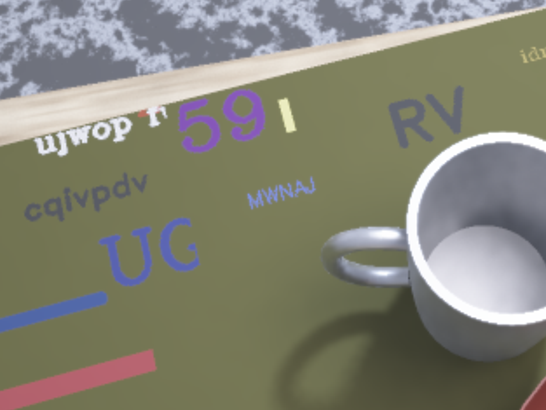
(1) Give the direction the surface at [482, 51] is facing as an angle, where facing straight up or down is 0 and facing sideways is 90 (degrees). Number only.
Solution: 0
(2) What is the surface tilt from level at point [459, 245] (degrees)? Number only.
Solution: 0
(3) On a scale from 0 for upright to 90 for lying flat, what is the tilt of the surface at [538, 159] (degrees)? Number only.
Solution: 1
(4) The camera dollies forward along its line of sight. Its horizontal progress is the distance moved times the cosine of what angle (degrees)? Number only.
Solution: 70
